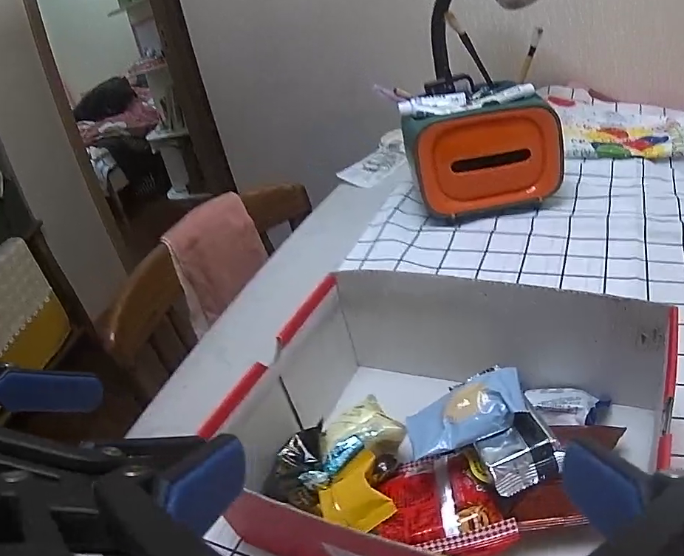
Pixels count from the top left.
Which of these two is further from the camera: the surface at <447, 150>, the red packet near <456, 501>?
the surface at <447, 150>
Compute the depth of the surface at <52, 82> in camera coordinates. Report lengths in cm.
around 189 cm
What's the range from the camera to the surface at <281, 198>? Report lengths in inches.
around 36 in
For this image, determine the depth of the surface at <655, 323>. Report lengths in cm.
around 34 cm
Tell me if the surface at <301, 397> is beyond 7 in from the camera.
yes
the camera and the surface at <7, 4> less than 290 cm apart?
yes
